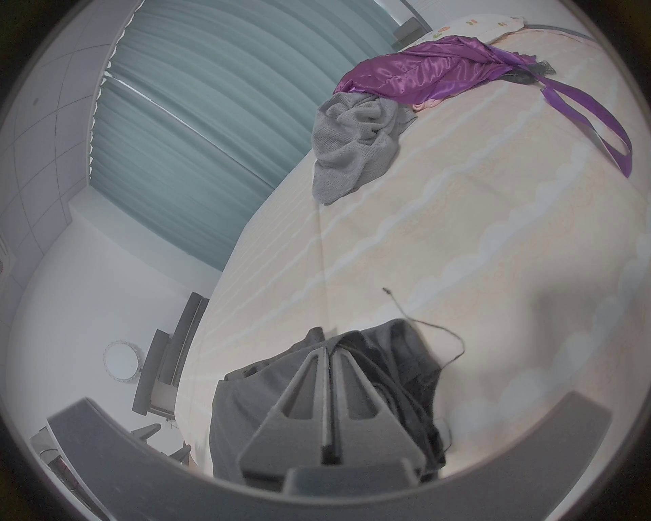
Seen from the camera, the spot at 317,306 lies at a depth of 17.8 centimetres.
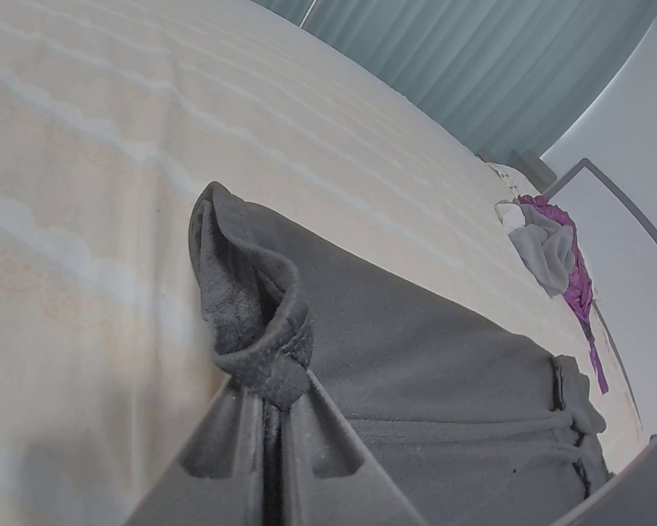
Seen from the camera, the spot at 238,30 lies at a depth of 40.5 centimetres.
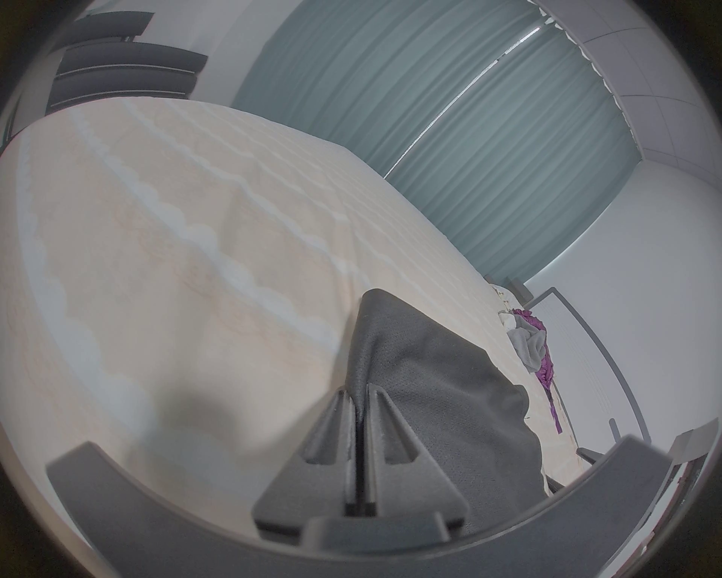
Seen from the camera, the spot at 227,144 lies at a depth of 16.6 centimetres.
